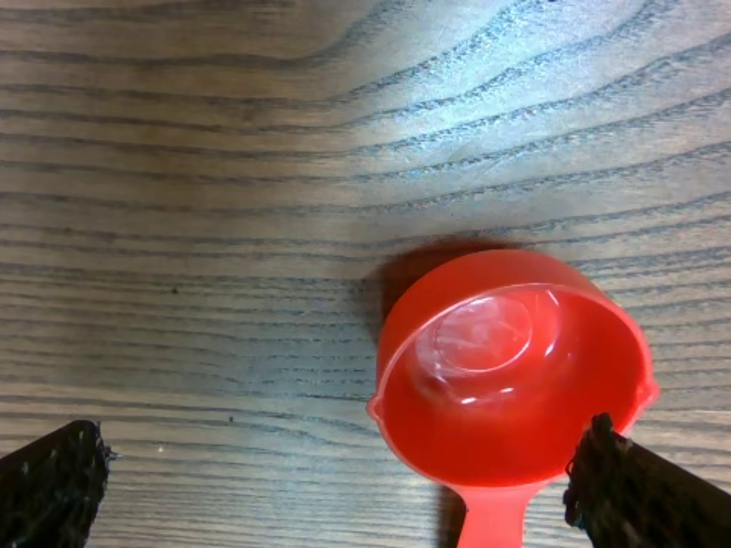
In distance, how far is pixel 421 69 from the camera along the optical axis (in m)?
0.12

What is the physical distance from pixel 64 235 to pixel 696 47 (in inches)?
6.66

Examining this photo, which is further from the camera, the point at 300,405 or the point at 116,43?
the point at 300,405

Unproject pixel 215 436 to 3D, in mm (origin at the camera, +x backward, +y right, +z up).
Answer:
(-159, -49, -53)

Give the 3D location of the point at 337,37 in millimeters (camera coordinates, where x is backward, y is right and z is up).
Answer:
(-118, -7, 57)

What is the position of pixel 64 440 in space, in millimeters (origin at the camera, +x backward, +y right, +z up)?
(-81, -51, -28)

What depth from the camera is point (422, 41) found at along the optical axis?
119 millimetres

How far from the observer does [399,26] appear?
0.12 meters

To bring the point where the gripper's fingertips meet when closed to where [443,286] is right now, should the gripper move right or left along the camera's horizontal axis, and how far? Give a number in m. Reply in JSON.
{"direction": "right", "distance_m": 0.023}

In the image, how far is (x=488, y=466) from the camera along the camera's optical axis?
13.7cm

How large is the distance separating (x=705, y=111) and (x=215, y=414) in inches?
6.34

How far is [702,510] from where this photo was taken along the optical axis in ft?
0.22

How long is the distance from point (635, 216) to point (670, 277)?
22mm

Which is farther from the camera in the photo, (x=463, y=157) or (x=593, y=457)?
(x=463, y=157)

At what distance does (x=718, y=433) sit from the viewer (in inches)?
6.39

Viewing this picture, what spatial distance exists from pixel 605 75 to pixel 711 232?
2.13 inches

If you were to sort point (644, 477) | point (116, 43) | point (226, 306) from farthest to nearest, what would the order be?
point (226, 306)
point (116, 43)
point (644, 477)

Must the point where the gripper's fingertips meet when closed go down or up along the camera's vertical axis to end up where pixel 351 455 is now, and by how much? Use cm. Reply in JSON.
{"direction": "down", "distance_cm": 2.6}

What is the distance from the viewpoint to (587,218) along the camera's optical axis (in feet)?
0.45

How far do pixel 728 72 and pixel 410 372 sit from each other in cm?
11.0

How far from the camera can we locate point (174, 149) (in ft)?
0.41

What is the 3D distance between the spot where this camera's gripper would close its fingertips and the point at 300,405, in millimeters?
63

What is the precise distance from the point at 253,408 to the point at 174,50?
104 mm

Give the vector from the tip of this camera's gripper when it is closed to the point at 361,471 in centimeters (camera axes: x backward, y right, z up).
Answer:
(-7.0, 0.3, -3.2)

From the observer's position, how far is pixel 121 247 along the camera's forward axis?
13.5 centimetres

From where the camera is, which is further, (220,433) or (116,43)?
(220,433)

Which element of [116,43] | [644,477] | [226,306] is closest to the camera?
[644,477]
